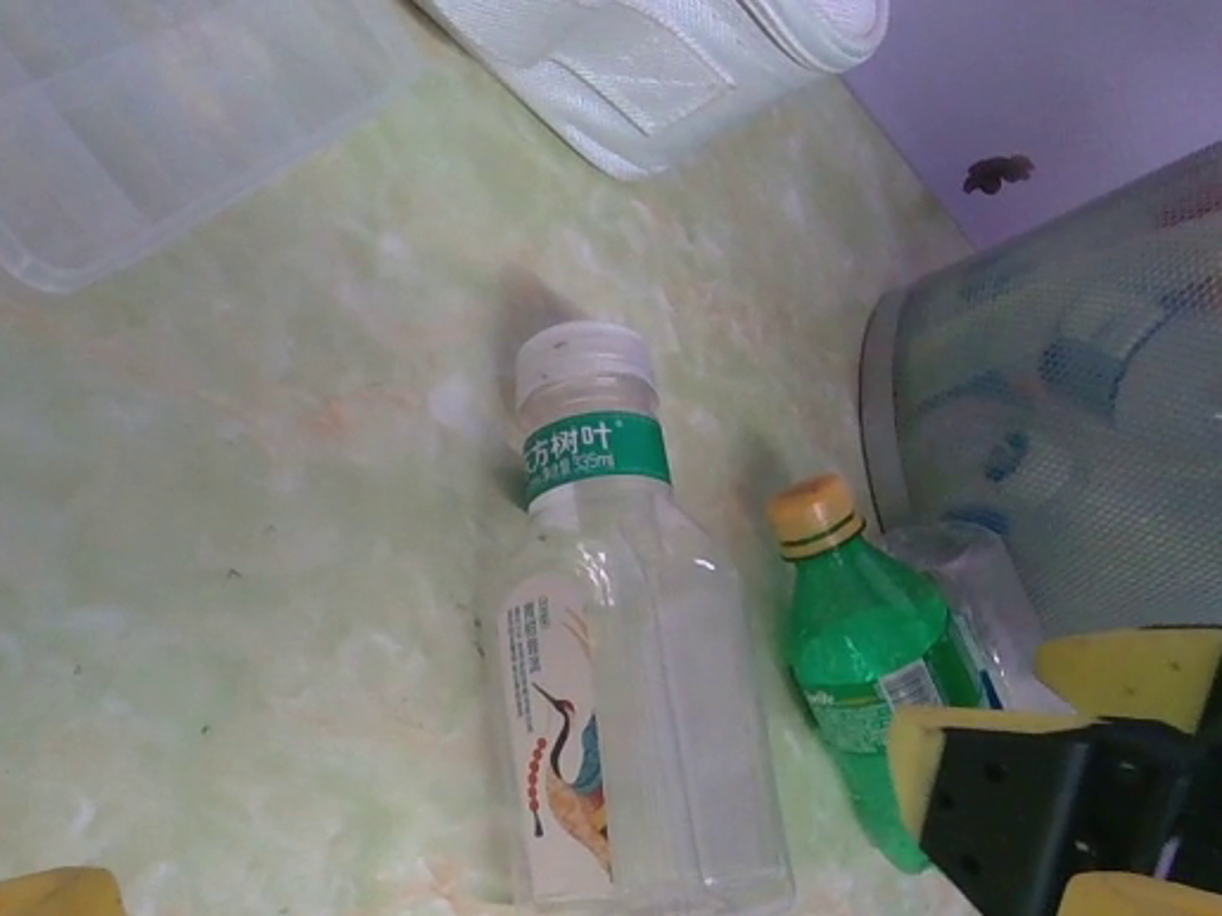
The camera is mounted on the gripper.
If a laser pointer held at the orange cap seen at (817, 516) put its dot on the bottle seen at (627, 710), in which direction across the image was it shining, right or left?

left

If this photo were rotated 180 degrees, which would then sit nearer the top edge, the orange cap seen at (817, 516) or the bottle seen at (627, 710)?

the bottle

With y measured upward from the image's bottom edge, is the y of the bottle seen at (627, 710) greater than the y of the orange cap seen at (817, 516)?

no

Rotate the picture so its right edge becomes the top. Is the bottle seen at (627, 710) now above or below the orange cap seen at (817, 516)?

below

